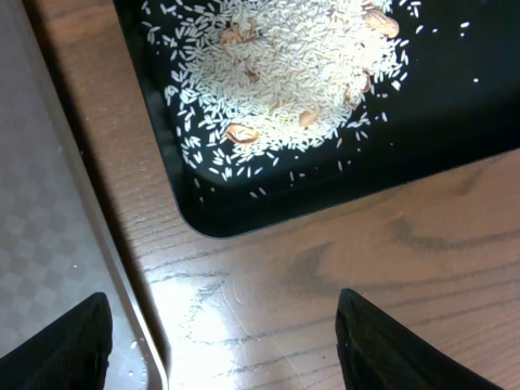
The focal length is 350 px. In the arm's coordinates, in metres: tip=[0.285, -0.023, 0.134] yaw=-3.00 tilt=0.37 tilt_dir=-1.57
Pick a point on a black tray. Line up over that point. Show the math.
Black tray: at (462, 119)
Going straight down, the gripper lands at: (207, 244)
Error right in the image ~ 0.173 m
Error up in the image ~ 0.076 m
Image right, in the arm's axes = (cos(yaw), sin(yaw)) = (cos(-3.00), sin(-3.00)) = (-0.990, -0.141)
Image up, in the arm's axes = (-sin(yaw), cos(yaw)) = (0.141, -0.990)
Move = error right * image right + error up * image up = 0.173 * (-0.990, -0.141) + 0.076 * (0.141, -0.990) = (-0.161, -0.100) m
Goal = tip + move = (0.285, -0.023) + (-0.161, -0.100) = (0.124, -0.123) m
Length of the move = sqrt((-0.161)**2 + (-0.100)**2) = 0.190 m
Lined up already (within 0.02 m)? 0.190 >= 0.02, so no
